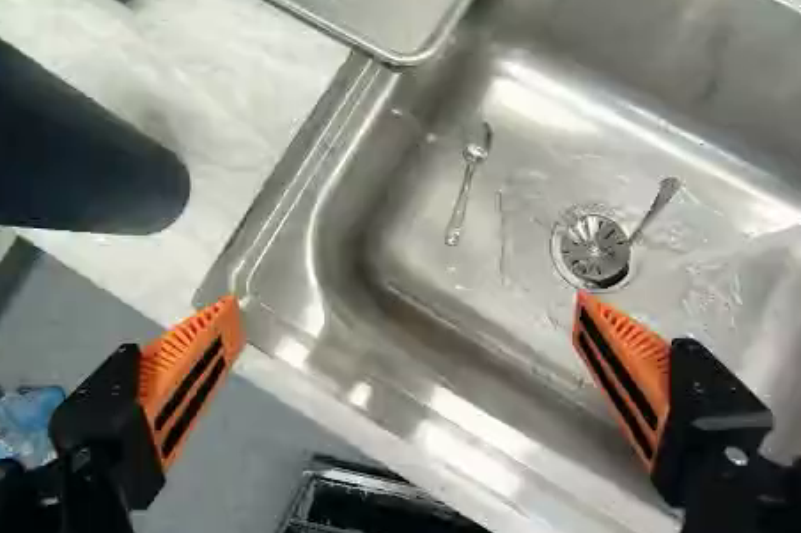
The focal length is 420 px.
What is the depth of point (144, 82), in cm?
32.9
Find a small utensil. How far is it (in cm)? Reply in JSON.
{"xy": [477, 149], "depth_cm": 51.9}
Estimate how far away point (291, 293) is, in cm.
30.5
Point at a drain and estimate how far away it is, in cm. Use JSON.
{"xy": [591, 250], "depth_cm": 51.2}
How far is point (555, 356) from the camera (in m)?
0.491
